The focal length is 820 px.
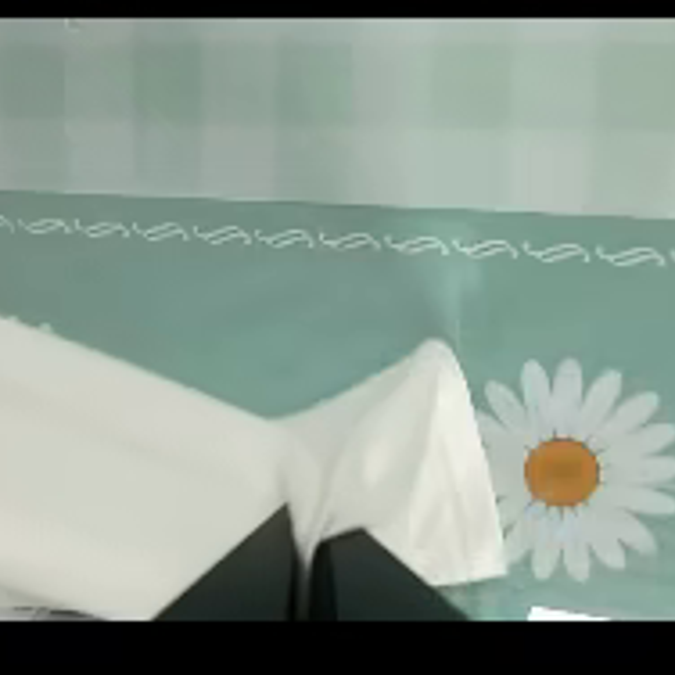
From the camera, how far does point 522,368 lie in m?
0.438

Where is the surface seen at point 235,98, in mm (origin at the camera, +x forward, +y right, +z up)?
(437, -54, 126)

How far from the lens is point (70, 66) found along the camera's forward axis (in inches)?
17.56

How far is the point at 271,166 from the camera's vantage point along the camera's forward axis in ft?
1.445

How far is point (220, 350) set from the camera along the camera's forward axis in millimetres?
464

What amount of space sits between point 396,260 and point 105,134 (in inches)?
6.82

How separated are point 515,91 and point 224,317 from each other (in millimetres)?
192

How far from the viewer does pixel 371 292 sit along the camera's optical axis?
1.457 feet

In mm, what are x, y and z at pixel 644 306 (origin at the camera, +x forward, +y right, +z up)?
(424, 154, 15)

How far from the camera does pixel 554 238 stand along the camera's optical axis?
425mm

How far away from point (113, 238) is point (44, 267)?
4.6cm

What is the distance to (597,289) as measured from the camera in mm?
426

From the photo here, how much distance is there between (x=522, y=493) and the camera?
1.481 feet

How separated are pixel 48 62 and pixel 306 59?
14.3 cm

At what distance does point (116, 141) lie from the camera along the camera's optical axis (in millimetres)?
449

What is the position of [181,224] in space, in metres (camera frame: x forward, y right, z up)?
(0.453, -0.086, 0.063)

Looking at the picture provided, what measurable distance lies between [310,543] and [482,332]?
0.903ft

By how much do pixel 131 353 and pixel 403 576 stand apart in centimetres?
35.2
